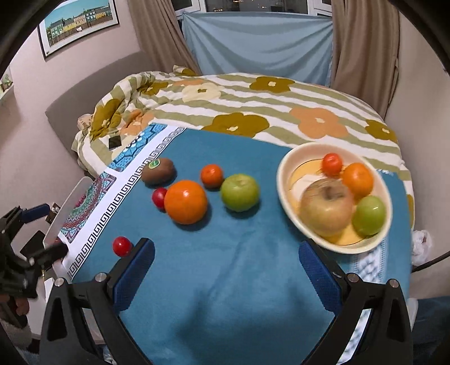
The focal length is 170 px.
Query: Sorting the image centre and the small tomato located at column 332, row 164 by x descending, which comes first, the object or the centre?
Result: the object
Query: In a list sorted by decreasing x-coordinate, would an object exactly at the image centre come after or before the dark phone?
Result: before
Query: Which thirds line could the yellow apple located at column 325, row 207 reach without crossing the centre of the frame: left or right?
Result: right
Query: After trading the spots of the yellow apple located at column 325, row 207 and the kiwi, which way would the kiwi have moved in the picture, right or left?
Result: right
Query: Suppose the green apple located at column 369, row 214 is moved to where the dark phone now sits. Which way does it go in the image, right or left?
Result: left
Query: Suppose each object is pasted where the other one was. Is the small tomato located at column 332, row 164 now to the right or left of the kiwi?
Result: left
